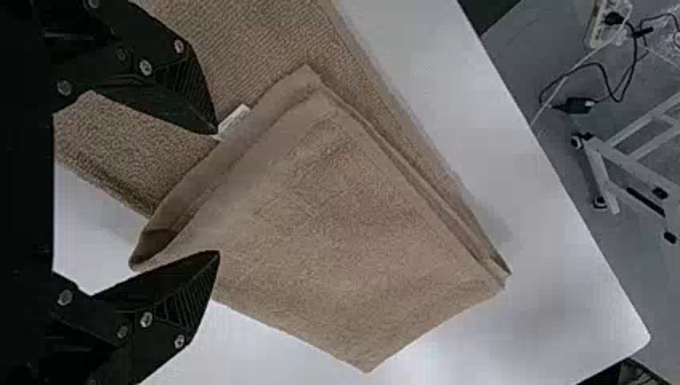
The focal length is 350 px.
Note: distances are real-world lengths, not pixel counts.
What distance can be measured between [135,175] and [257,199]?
0.074m

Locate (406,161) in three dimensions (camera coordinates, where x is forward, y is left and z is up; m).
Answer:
(0.249, -0.044, 0.021)

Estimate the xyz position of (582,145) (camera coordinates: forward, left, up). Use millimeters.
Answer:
(1286, -885, 171)

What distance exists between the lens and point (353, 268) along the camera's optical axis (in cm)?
29.8

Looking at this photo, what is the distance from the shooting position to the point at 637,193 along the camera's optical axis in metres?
1.557

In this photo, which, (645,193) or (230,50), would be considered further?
(645,193)

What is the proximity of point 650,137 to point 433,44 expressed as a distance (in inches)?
62.20

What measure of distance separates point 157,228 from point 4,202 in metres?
0.160

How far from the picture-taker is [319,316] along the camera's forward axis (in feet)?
1.058

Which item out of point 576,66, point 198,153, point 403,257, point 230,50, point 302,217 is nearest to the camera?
point 230,50

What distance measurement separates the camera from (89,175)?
20.5cm

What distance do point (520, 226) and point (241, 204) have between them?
0.245 meters

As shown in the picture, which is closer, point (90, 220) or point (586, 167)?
point (90, 220)

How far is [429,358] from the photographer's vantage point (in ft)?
1.371

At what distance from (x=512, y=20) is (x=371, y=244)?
40.76 inches

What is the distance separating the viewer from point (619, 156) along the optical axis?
115.1 cm

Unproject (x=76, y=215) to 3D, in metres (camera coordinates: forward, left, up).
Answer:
(0.220, 0.171, -0.016)

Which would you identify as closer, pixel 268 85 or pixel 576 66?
pixel 268 85

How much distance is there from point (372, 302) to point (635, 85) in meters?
1.445

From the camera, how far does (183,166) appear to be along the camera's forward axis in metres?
0.215

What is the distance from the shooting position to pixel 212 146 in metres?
0.212

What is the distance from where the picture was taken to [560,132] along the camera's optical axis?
1295 millimetres

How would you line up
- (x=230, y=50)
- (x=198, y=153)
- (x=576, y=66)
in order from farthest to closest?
(x=576, y=66) > (x=198, y=153) > (x=230, y=50)
